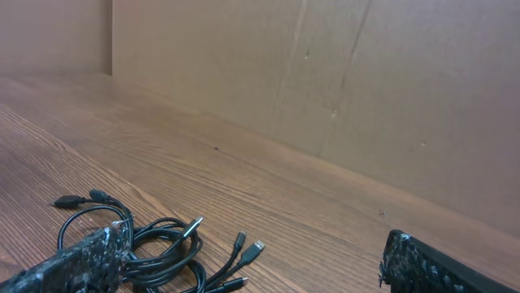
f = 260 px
What distance along the pointing axis separates the jaws from the black plug located at (67, 202)? No need to be exact.
Answer: 21 cm.
Does the black plug located at (67, 202) appear on the left or right relative to the tool tip?
Answer: Left.
